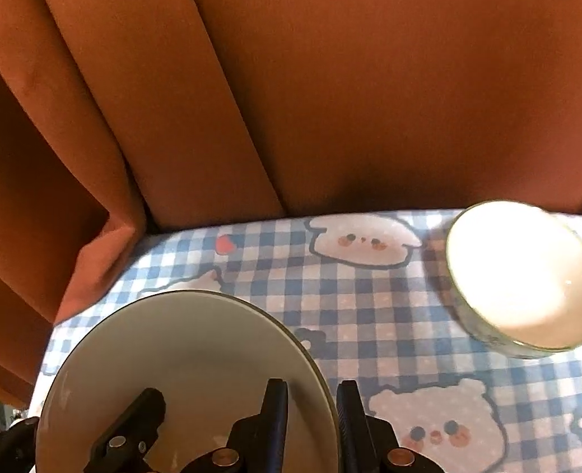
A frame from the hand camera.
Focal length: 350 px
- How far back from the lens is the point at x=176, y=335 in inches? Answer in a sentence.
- From the lens, the point at x=176, y=335 is about 5.2 inches away.
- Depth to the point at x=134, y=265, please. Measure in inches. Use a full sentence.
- The camera's distance to the point at x=134, y=265 comes out to 13.3 inches.
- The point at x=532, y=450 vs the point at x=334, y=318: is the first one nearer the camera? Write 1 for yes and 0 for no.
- 1
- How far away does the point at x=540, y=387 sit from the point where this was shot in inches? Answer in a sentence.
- The camera sees the point at x=540, y=387 at a depth of 7.4 inches.
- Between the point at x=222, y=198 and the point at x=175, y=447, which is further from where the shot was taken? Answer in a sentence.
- Looking at the point at x=175, y=447 and the point at x=222, y=198, the one further back is the point at x=222, y=198.
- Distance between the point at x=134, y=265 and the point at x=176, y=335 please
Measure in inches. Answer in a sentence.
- The distance separating the point at x=134, y=265 and the point at x=176, y=335 is roughly 9.3 inches.
